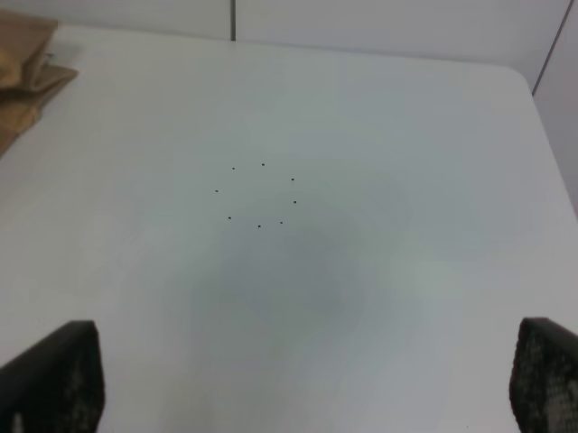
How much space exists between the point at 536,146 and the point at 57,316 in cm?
50.3

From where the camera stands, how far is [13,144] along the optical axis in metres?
0.56

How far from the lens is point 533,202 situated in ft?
1.78

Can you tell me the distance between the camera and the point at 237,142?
0.58 metres

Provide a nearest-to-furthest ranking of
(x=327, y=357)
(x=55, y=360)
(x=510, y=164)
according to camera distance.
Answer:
(x=55, y=360) → (x=327, y=357) → (x=510, y=164)

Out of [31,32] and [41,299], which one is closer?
[41,299]

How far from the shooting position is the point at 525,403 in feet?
0.37

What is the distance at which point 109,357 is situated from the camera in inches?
16.06

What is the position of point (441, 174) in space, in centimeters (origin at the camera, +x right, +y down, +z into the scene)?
(15.3, -4.4, 56.2)

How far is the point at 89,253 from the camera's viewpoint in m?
0.47

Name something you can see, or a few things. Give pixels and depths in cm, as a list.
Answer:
- bag [27,53]: 62.1 cm

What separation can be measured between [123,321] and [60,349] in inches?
13.67

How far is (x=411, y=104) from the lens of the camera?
0.64 m

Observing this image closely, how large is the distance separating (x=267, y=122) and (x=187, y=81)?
11.9 cm

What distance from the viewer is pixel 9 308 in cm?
43.2

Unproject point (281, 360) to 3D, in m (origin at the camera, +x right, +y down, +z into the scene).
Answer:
(-0.007, 0.108, 0.414)

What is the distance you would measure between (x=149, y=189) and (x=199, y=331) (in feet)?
0.54
